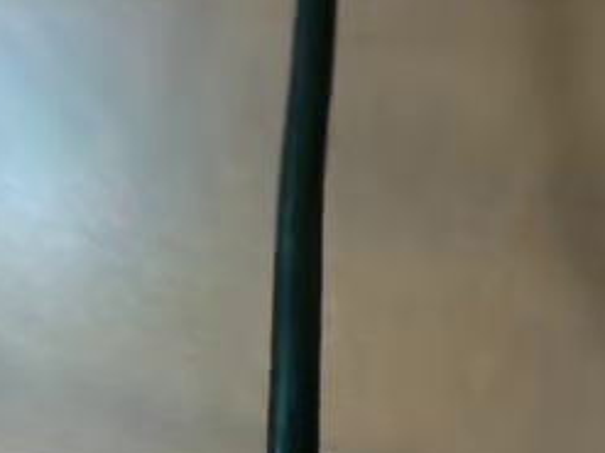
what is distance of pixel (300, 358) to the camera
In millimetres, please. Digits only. 94
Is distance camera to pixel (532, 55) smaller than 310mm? Yes.
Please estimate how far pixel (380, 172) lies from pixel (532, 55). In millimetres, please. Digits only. 34
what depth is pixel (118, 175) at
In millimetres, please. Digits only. 165
